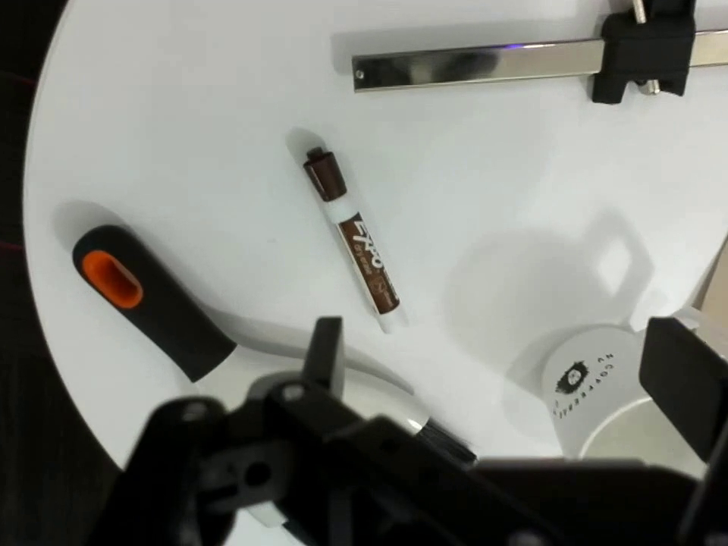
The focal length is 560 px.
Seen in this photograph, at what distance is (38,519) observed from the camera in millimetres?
1431

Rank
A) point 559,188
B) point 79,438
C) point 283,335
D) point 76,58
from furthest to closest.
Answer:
1. point 79,438
2. point 283,335
3. point 559,188
4. point 76,58

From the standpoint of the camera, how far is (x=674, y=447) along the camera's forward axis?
341mm

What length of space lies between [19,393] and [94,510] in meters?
0.373

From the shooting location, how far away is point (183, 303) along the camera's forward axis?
1.086 feet

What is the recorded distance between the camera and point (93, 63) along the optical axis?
294mm

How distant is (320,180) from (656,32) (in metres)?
0.190

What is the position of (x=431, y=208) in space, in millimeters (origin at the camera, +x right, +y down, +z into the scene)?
(41, -38, 333)

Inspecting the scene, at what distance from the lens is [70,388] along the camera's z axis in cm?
37.9

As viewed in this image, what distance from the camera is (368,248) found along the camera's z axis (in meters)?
0.328

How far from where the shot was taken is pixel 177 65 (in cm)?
29.6

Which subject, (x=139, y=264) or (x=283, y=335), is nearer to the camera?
(x=139, y=264)

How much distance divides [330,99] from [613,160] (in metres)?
0.169

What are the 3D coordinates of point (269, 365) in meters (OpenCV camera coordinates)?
(-0.057, 0.056, 0.341)

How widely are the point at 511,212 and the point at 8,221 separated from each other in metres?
1.103

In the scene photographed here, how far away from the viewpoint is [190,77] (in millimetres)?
299

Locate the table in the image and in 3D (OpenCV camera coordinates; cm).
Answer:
(199, 114), at (-8.9, -8.6, 30.7)

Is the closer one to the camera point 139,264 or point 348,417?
point 348,417
